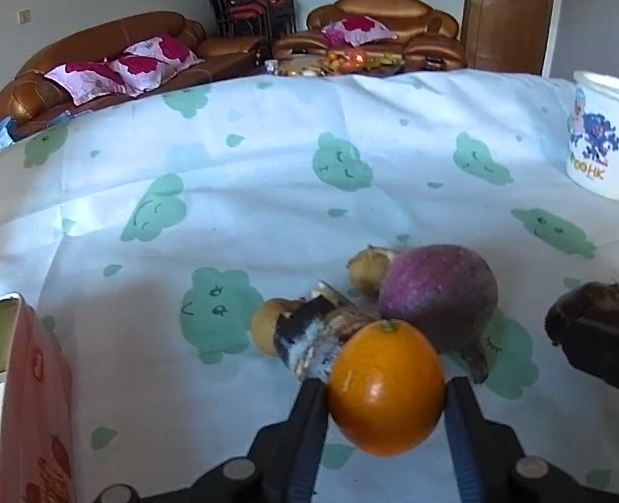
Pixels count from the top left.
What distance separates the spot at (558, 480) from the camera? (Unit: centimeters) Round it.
approximately 6 centimeters
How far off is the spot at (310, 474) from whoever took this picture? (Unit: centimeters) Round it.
approximately 9 centimeters
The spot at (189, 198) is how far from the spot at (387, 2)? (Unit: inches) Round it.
approximately 147 inches
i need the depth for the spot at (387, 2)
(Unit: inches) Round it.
approximately 127 inches
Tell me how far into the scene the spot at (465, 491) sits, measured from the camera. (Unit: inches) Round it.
approximately 3 inches
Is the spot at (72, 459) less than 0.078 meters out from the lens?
no
